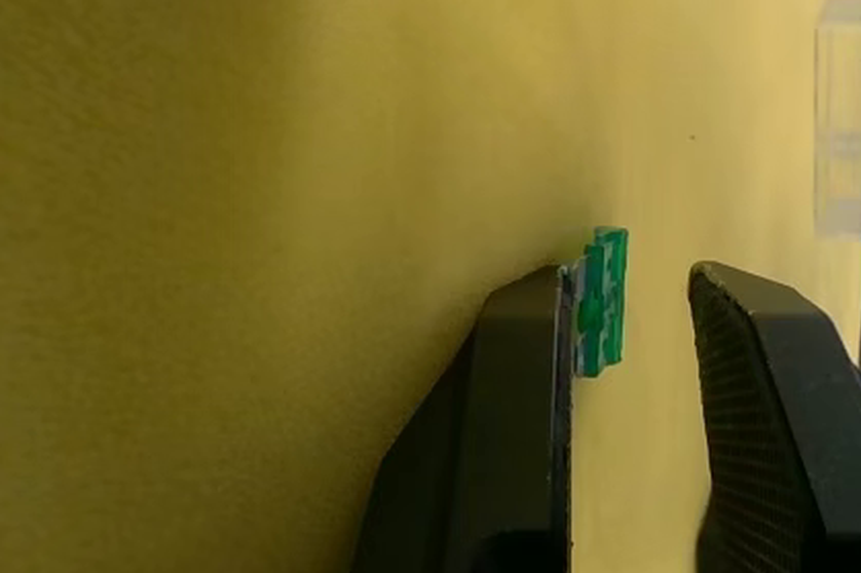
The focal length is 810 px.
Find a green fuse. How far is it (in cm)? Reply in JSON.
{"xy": [603, 302], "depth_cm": 10.6}
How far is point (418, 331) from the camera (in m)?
0.077
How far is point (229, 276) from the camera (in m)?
0.061
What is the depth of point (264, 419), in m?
0.064
